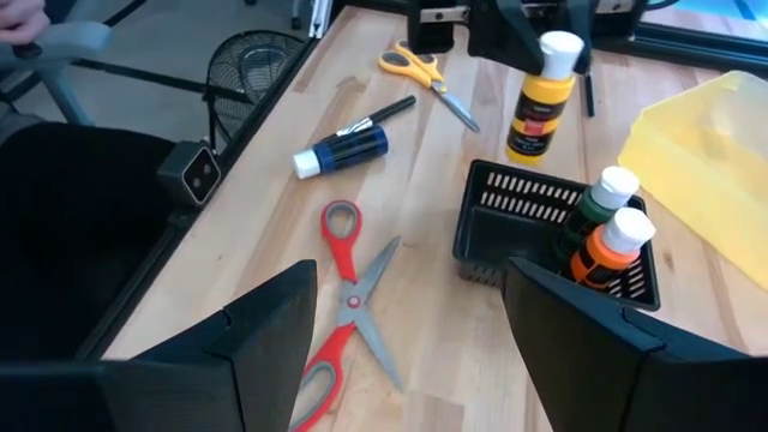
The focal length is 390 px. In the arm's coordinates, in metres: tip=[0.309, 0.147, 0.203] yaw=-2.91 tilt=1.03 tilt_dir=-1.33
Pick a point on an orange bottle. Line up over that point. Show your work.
Orange bottle: pixel (610, 245)
Where the gripper would land: (402, 427)
Offset right in the picture ~ 0.149 m
Offset up in the picture ~ 0.102 m
Picture right, in the arm's axes = (cos(yaw), sin(yaw)) = (cos(-2.91), sin(-2.91)) = (-0.973, -0.230)
Picture up, in the arm's axes = (-sin(yaw), cos(yaw)) = (0.230, -0.973)
Move = offset right * picture right + offset up * picture up = 0.149 * (-0.973, -0.230) + 0.102 * (0.230, -0.973) = (-0.122, -0.134) m
Goal = tip + move = (0.309, 0.147) + (-0.122, -0.134) = (0.187, 0.013) m
Distance to move = sqrt((-0.122)**2 + (-0.134)**2) = 0.181 m
Lined up before the move (within 0.02 m)? 0.181 >= 0.02, so no
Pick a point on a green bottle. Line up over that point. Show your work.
Green bottle: pixel (597, 201)
Where the gripper would land: (402, 427)
Offset right in the picture ~ 0.153 m
Offset up in the picture ~ 0.142 m
Picture right, in the arm's axes = (cos(yaw), sin(yaw)) = (cos(-2.91), sin(-2.91)) = (-0.973, -0.230)
Picture up, in the arm's axes = (-sin(yaw), cos(yaw)) = (0.230, -0.973)
Move = offset right * picture right + offset up * picture up = 0.153 * (-0.973, -0.230) + 0.142 * (0.230, -0.973) = (-0.116, -0.173) m
Goal = tip + move = (0.309, 0.147) + (-0.116, -0.173) = (0.193, -0.026) m
Distance to move = sqrt((-0.116)**2 + (-0.173)**2) = 0.208 m
Lined up before the move (within 0.02 m)? 0.208 >= 0.02, so no
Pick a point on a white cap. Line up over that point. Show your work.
White cap: pixel (561, 52)
Where the gripper would land: (402, 427)
Offset right in the picture ~ 0.103 m
Offset up in the picture ~ 0.181 m
Picture right, in the arm's axes = (cos(yaw), sin(yaw)) = (cos(-2.91), sin(-2.91)) = (-0.973, -0.230)
Picture up, in the arm's axes = (-sin(yaw), cos(yaw)) = (0.230, -0.973)
Move = offset right * picture right + offset up * picture up = 0.103 * (-0.973, -0.230) + 0.181 * (0.230, -0.973) = (-0.059, -0.200) m
Goal = tip + move = (0.309, 0.147) + (-0.059, -0.200) = (0.250, -0.053) m
Distance to move = sqrt((-0.059)**2 + (-0.200)**2) = 0.209 m
Lined up before the move (within 0.02 m)? 0.209 >= 0.02, so no
